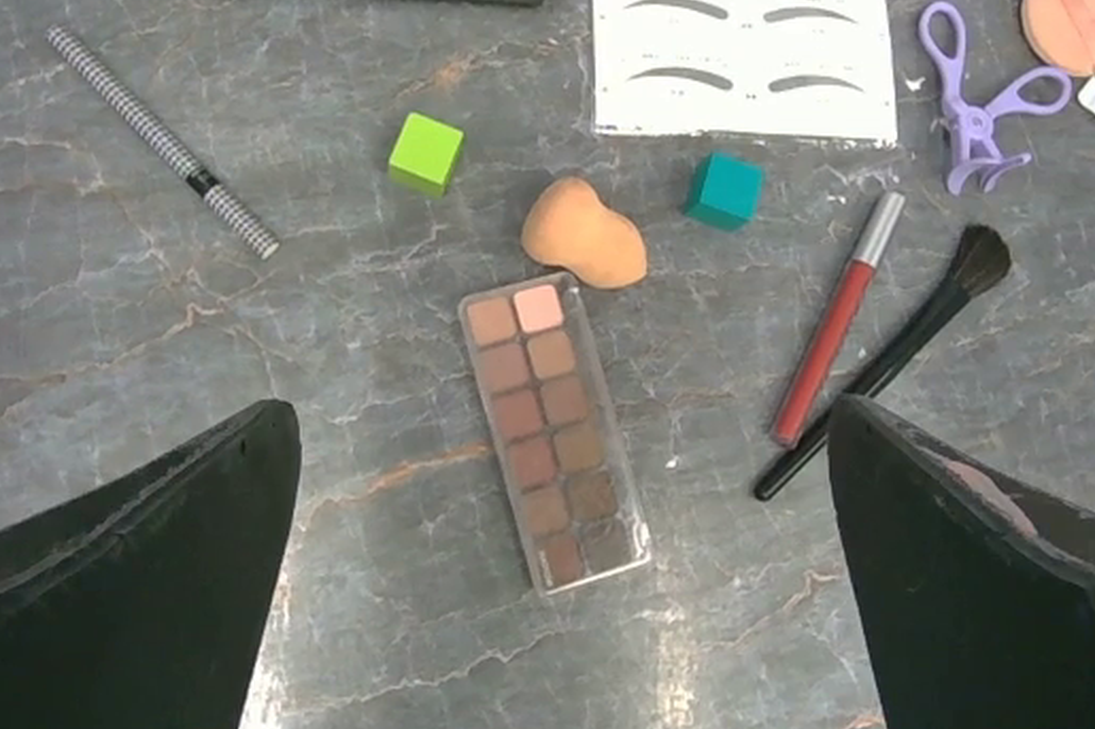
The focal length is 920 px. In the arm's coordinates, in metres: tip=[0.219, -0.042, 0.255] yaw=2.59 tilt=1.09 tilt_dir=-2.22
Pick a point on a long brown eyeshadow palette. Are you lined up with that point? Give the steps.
Long brown eyeshadow palette: at (585, 536)
Where the gripper would land, going straight down: (463, 463)
Error right in the picture: about 0.051 m
Error up in the picture: about -0.031 m
Picture right, in the arm's axes = (cos(yaw), sin(yaw)) = (cos(2.59), sin(2.59)) = (-0.852, 0.524)
Picture up, in the arm's axes = (-sin(yaw), cos(yaw)) = (-0.524, -0.852)
Move = error right * picture right + error up * picture up = 0.051 * (-0.852, 0.524) + (-0.031) * (-0.524, -0.852) = (-0.027, 0.053) m
Target = tip + move = (0.219, -0.042) + (-0.027, 0.053) = (0.192, 0.011) m
Distance to move = sqrt((-0.027)^2 + 0.053^2) = 0.059 m
Lined up (within 0.02 m)? 0.059 >= 0.02, so no
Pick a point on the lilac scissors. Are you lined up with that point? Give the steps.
Lilac scissors: at (966, 122)
Where the gripper would land, going straight down: (463, 463)
Error right in the picture: about 0.236 m
Error up in the picture: about 0.160 m
Picture right, in the arm's axes = (cos(yaw), sin(yaw)) = (cos(2.59), sin(2.59)) = (-0.852, 0.524)
Picture up, in the arm's axes = (-sin(yaw), cos(yaw)) = (-0.524, -0.852)
Move = error right * picture right + error up * picture up = 0.236 * (-0.852, 0.524) + 0.160 * (-0.524, -0.852) = (-0.285, -0.013) m
Target = tip + move = (0.219, -0.042) + (-0.285, -0.013) = (-0.066, -0.055) m
Distance to move = sqrt((-0.285)^2 + (-0.013)^2) = 0.285 m
Lined up (within 0.02 m)? 0.285 >= 0.02, so no
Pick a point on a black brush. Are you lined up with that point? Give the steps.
Black brush: at (979, 268)
Where the gripper would land, going straight down: (463, 463)
Error right in the picture: about 0.243 m
Error up in the picture: about 0.091 m
Picture right, in the arm's axes = (cos(yaw), sin(yaw)) = (cos(2.59), sin(2.59)) = (-0.852, 0.524)
Picture up, in the arm's axes = (-sin(yaw), cos(yaw)) = (-0.524, -0.852)
Move = error right * picture right + error up * picture up = 0.243 * (-0.852, 0.524) + 0.091 * (-0.524, -0.852) = (-0.255, 0.050) m
Target = tip + move = (0.219, -0.042) + (-0.255, 0.050) = (-0.036, 0.008) m
Distance to move = sqrt((-0.255)^2 + 0.050^2) = 0.260 m
Lined up (within 0.02 m)? 0.260 >= 0.02, so no
